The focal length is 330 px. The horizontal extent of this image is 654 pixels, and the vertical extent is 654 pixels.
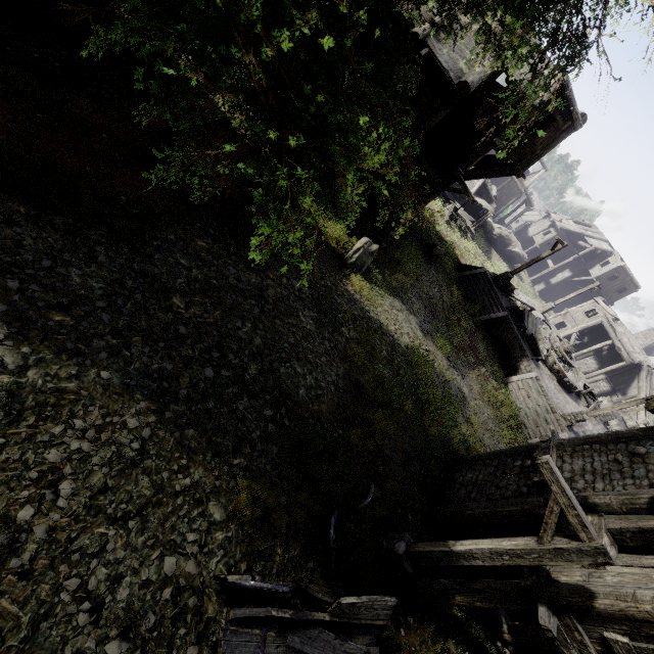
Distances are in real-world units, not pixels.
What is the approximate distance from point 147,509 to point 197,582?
4.29 ft

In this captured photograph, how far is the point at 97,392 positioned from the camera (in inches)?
206

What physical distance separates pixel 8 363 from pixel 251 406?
13.0 ft

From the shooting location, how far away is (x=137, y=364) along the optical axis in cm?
590

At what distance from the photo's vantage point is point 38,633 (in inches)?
143

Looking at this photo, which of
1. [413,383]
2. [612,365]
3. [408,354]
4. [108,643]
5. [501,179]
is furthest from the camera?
[501,179]

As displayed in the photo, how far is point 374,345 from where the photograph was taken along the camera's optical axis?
11859mm

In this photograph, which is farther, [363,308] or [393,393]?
[363,308]

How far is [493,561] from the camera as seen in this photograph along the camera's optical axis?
18.6 feet

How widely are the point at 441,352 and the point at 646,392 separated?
30.2m

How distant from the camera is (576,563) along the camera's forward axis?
4.86 m

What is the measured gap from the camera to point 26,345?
4938 mm

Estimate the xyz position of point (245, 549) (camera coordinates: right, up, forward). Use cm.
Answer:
(-136, -373, 548)

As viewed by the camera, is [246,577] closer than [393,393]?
Yes

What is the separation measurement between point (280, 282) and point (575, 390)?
2376 centimetres

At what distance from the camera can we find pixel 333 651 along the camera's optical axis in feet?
15.6

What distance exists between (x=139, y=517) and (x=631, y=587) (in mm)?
7694

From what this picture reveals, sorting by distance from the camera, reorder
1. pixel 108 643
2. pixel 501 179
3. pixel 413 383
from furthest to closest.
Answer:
pixel 501 179
pixel 413 383
pixel 108 643

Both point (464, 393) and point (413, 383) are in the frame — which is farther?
point (464, 393)

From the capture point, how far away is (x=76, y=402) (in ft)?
16.4

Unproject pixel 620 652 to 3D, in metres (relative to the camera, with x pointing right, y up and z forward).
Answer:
(4.68, -5.18, 5.21)

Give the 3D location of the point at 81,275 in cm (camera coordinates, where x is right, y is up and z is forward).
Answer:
(-456, 96, 607)

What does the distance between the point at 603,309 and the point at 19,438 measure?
42.1 m
